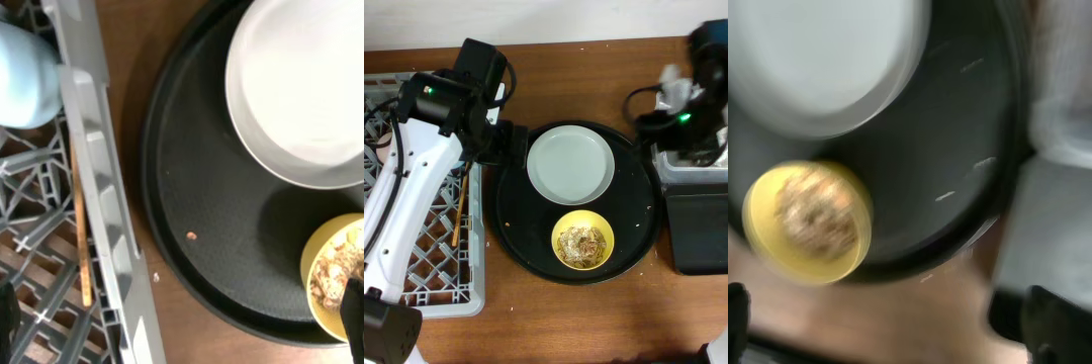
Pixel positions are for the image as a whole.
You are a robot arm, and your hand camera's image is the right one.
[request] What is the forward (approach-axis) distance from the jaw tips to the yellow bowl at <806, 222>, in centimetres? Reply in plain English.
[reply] The axial distance from the jaws to the yellow bowl at <806, 222> is 21.1 cm.
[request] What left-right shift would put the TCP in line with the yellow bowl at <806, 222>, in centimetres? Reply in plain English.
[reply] The side-to-side move that centers the gripper on the yellow bowl at <806, 222> is 8.0 cm to the left.
